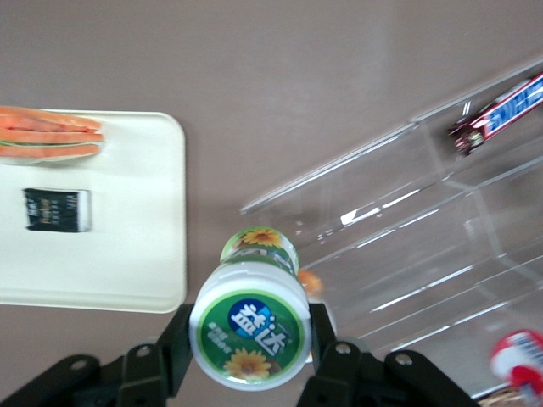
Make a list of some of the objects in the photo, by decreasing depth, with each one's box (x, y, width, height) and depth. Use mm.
- white tray: [0, 110, 186, 203], 443 mm
- clear plastic organizer: [240, 60, 303, 337], 424 mm
- black small packet: [24, 188, 67, 44], 408 mm
- chocolate bar: [449, 72, 94, 83], 362 mm
- orange round object: [297, 270, 27, 29], 326 mm

